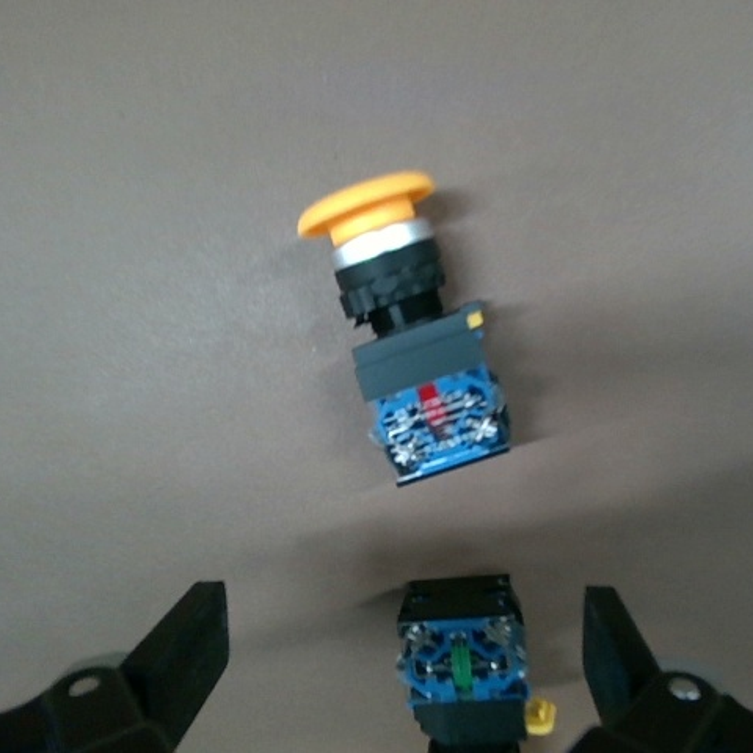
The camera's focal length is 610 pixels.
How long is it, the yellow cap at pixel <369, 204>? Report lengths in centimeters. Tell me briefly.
Best guess, 3.7 cm.
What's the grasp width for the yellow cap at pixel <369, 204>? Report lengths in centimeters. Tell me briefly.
It's about 1.2 cm across.
